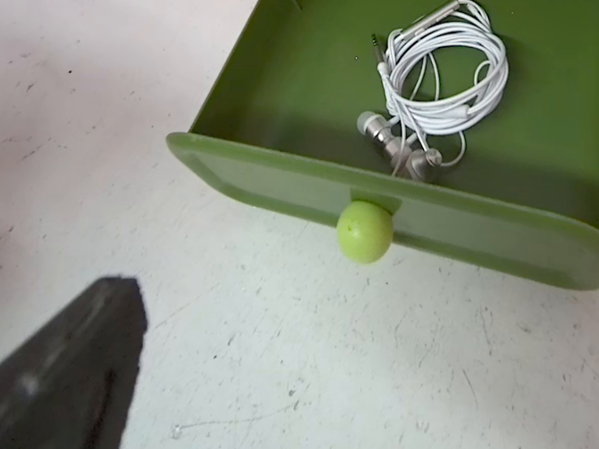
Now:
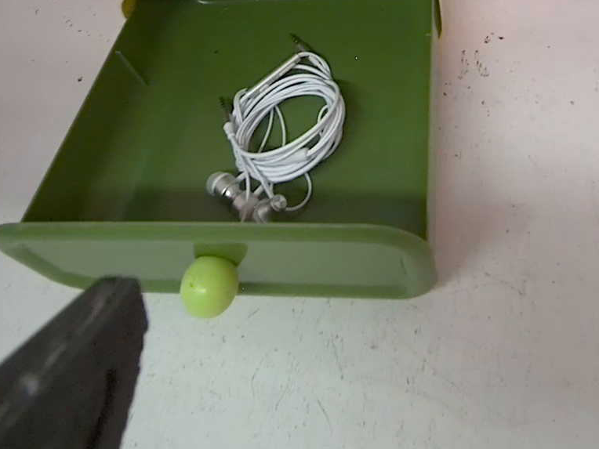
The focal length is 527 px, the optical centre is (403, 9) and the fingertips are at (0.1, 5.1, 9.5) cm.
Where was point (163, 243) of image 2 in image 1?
[321, 180]
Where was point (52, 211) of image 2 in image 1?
[215, 125]
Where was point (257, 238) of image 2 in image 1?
[414, 195]
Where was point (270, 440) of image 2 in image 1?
[412, 397]
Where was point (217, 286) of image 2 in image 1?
[373, 233]
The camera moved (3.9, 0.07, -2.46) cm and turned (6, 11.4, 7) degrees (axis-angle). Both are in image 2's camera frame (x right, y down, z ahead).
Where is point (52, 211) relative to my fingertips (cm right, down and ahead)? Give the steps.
Same point in image 1: (215, 125)
Lens distortion: small
With the camera's turn undone = (215, 125) rotated by (-6, -11.4, -7) degrees = (99, 231)
Parallax in x = 99 - 52 = 47 px
Pixels from centre = 99 - 403 = -304 px
Depth = (focal length * move right - pixels from centre * move ahead) / parallax = (527 * 3.9 - (-304) * (-2.46)) / 47 = (2055.3 - 747.84) / 47 = 1307.46 / 47 = 27.8 cm
Right of the camera ~ -18.4 cm
Down from the camera ~ 10.0 cm
From the fingertips = (right, down, depth) - fingertips = (-18.4, 10.0, 27.8) - (0.1, 5.1, 9.5) = (-18.5, 4.9, 18.3) cm
Between the fingers? no
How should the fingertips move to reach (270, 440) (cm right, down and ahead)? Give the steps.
Same point in image 1: (412, 397)
Lens distortion: small
With the camera's turn undone = (412, 397) rotated by (-6, -11.4, -7) degrees = (358, 495)
Parallax in x = 358 - 270 = 88 px
Pixels from centre = 358 - 403 = -45 px
Depth = (focal length * move right - pixels from centre * move ahead) / parallax = (527 * 3.9 - (-45) * (-2.46)) / 88 = (2055.3 - 110.7) / 88 = 1944.6 / 88 = 22.1 cm
Right of the camera ~ -5.6 cm
Down from the camera ~ 16.9 cm
From the fingertips = (right, down, depth) - fingertips = (-5.6, 16.9, 22.1) - (0.1, 5.1, 9.5) = (-5.7, 11.8, 12.6) cm
Between the fingers? no
